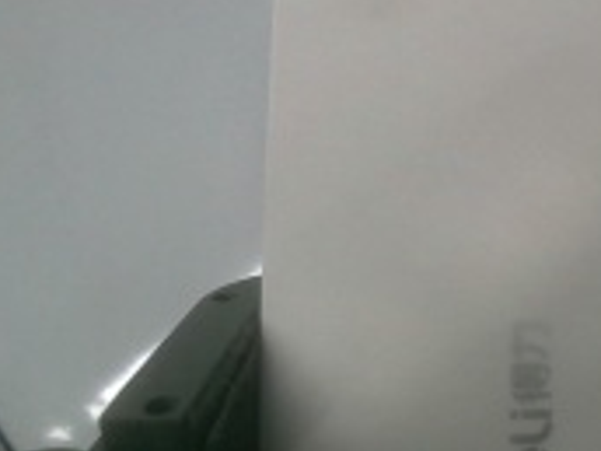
[request] Need depth of the white eraser at [525, 316] from the camera.
[A] 17.9 centimeters [B] 8.5 centimeters
[reply] [B] 8.5 centimeters
[request] Depth of the spot at [47, 148] from the viewer?
[A] 12.5 centimeters [B] 36.0 centimeters [C] 7.3 centimeters [D] 21.2 centimeters
[reply] [A] 12.5 centimeters
[request] Is the separation between the spot at [319, 396] and the camera under 20 centimeters?
[A] Yes [B] No
[reply] [A] Yes
[request] Which one is more distant from the lens: the spot at [61, 435] or the spot at [389, 113]?
[A] the spot at [61, 435] [B] the spot at [389, 113]
[reply] [A] the spot at [61, 435]
